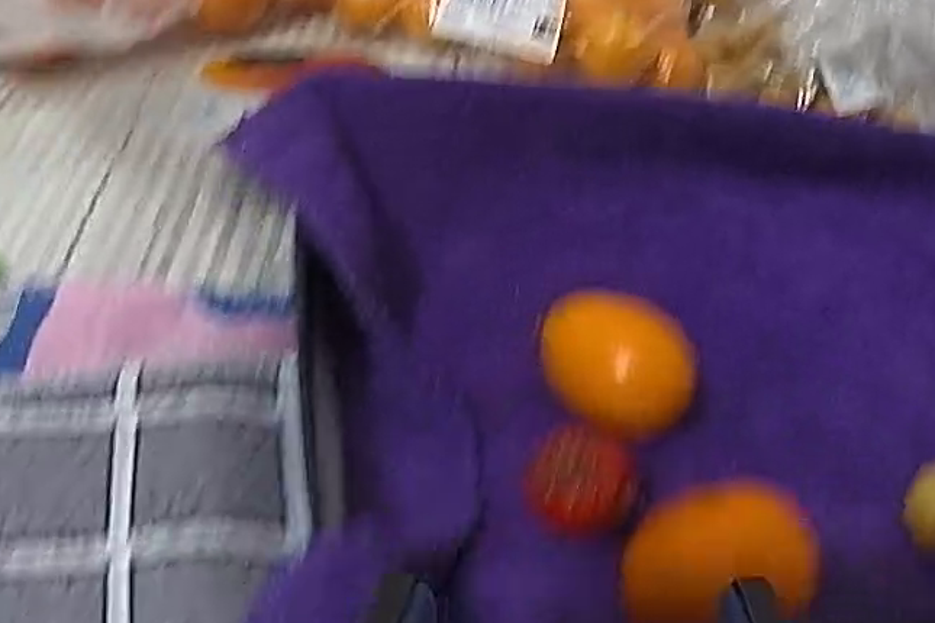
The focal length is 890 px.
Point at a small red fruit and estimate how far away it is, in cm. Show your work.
Position in the image: (580, 478)
Edges: (558, 531), (606, 434)
Size in pixels = √((606 - 558)² + (531 - 434)²) = 108 px
Physical size ≈ 2.4 cm
Depth = focal length · physical size / size in pixels = 890 · 2.4 / 108 = 19.8 cm
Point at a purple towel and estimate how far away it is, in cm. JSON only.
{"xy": [809, 254], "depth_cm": 30.8}
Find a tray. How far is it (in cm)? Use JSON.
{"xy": [312, 413], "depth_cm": 18.6}
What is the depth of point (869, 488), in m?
0.232
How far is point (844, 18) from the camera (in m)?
0.361
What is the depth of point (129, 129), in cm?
28.4
